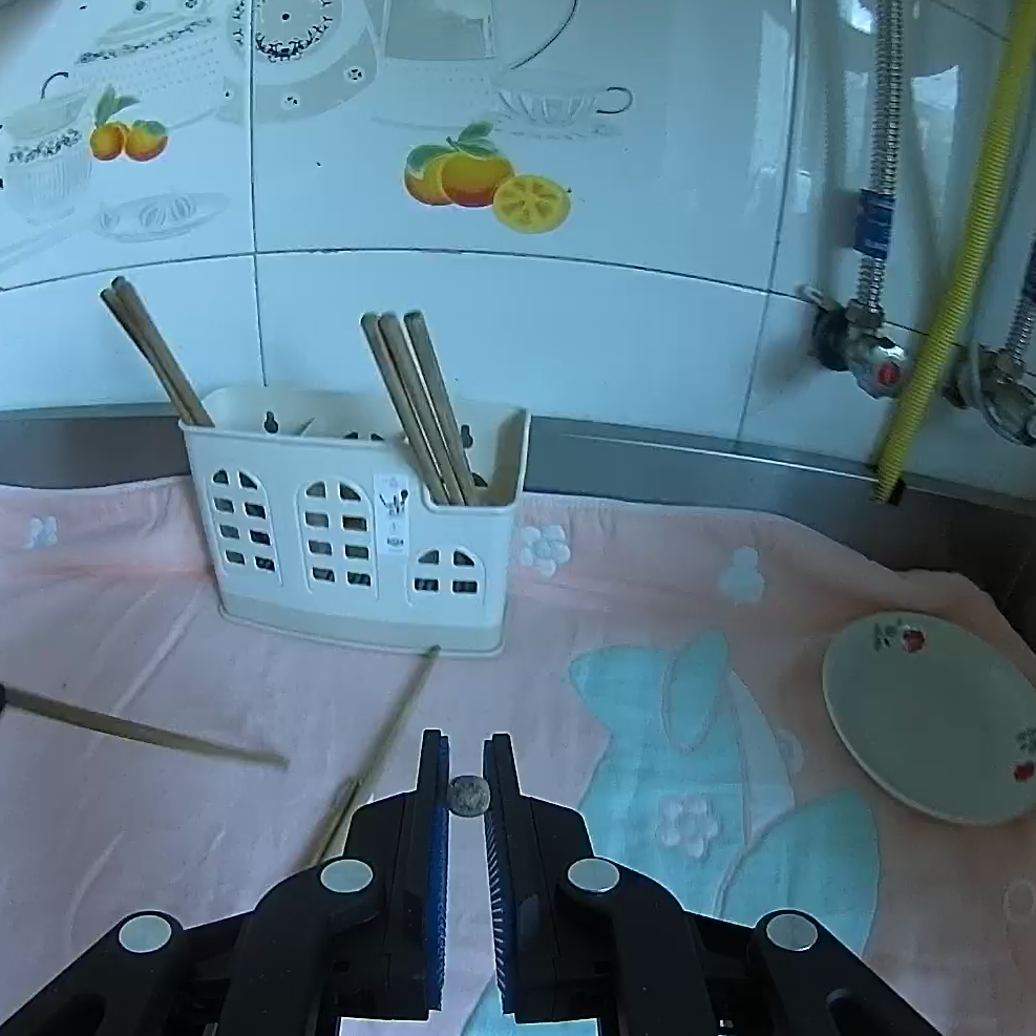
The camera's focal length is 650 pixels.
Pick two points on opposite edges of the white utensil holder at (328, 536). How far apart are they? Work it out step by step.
Physical span ≈ 15.4 cm
Edges: (339, 641), (358, 393)
Span in the image = √((358 - 339)² + (641 - 393)²) = 249 px
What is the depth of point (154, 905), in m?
0.256
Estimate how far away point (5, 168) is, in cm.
31.7
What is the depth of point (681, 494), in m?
0.413
